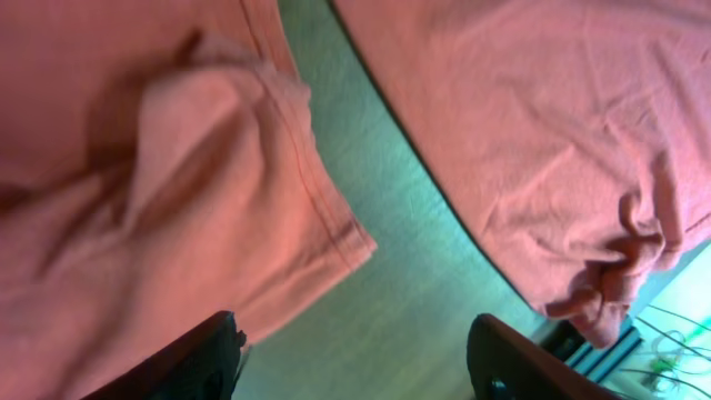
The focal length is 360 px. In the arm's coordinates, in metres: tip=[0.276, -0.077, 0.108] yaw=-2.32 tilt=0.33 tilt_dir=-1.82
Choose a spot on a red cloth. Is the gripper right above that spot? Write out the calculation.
Red cloth: pixel (533, 132)
Where the gripper would land: (293, 207)
Gap right in the image ≈ 0.156 m
Gap up in the image ≈ 0.039 m
Image right, in the arm's axes = (cos(yaw), sin(yaw)) = (cos(-2.32), sin(-2.32)) = (-0.681, -0.732)
Image up, in the arm's axes = (-sin(yaw), cos(yaw)) = (0.732, -0.681)
Move = gap right × image right + gap up × image up = 0.156 × (-0.681, -0.732) + 0.039 × (0.732, -0.681) = (-0.078, -0.141) m
Goal = tip + move = (0.276, -0.077) + (-0.078, -0.141) = (0.198, -0.218) m
Length of the move = √((-0.078)² + (-0.141)²) = 0.161 m
Lined up (within 0.02 m)? 0.161 ≥ 0.02, so no
